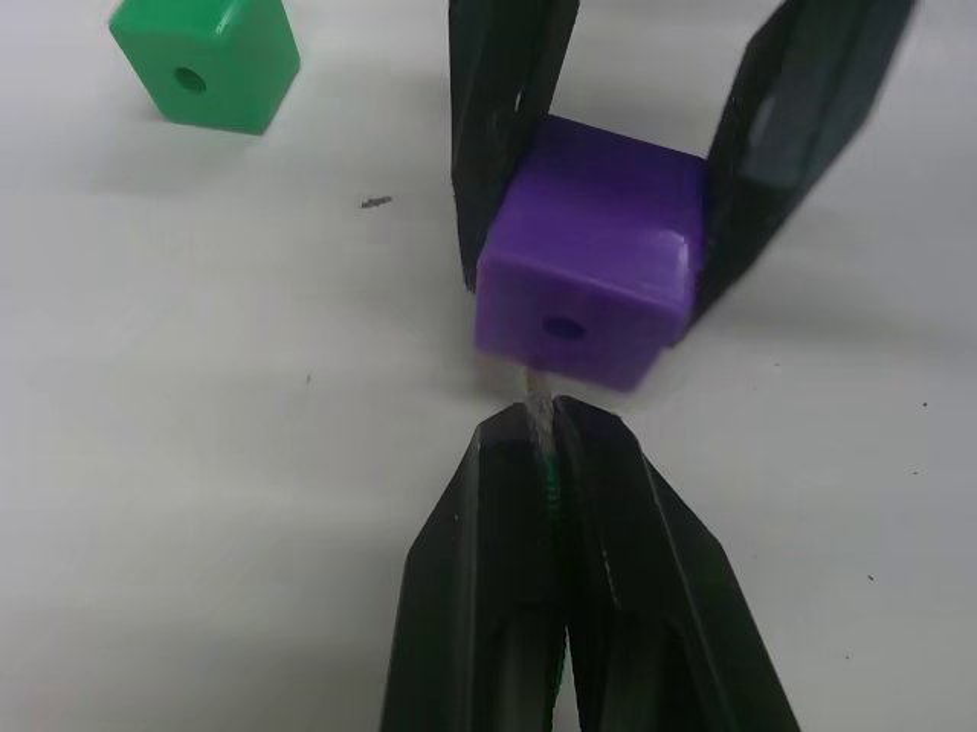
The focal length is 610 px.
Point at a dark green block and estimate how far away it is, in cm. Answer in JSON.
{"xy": [206, 60], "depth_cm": 13.3}
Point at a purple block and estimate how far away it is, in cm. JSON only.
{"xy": [588, 275], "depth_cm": 7.6}
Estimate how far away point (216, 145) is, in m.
0.150
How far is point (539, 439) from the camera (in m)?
0.087
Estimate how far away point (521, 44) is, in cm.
7.3
